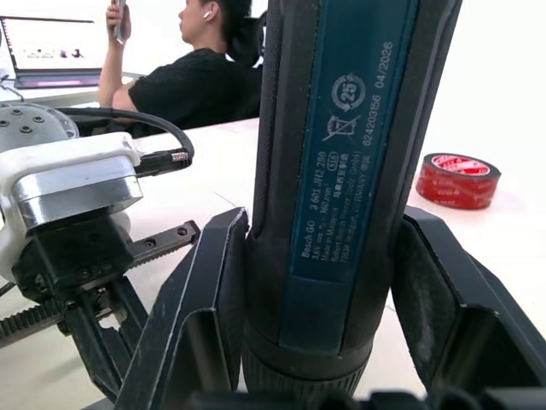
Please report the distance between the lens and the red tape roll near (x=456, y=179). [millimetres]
429 mm.
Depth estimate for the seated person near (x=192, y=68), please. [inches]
34.2 in.
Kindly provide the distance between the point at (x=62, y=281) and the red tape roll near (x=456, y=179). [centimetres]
44.2 cm.
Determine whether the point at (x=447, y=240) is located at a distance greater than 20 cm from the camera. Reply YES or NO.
NO.
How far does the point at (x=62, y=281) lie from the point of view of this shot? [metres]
0.127 m.
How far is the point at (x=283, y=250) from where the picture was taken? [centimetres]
7.4 cm.
